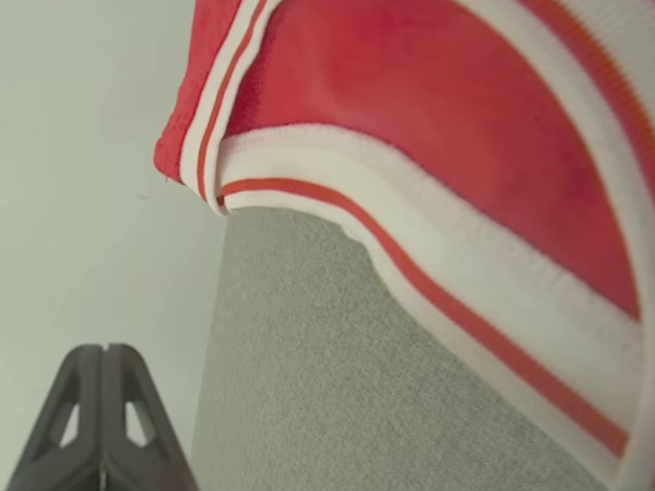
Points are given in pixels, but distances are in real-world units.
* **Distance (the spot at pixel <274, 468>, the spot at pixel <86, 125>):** 33cm.
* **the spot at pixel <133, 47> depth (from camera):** 51cm.
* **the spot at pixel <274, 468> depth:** 33cm.
